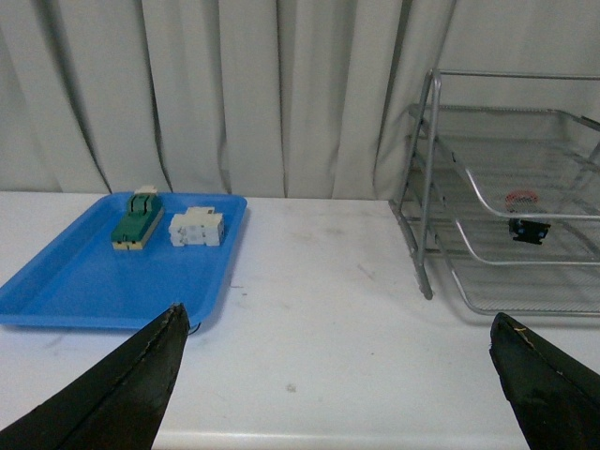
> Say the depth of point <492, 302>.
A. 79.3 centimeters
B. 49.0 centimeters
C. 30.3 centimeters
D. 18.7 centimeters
B. 49.0 centimeters
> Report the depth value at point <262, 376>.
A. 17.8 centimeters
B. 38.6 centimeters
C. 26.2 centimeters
B. 38.6 centimeters
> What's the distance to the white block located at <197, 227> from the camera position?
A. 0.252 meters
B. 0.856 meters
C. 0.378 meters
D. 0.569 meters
D. 0.569 meters
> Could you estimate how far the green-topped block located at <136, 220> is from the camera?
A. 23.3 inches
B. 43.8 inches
A. 23.3 inches
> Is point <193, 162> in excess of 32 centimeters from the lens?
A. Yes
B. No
A. Yes
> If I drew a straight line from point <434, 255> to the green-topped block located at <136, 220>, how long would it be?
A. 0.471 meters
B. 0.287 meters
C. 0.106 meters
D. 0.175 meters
A. 0.471 meters
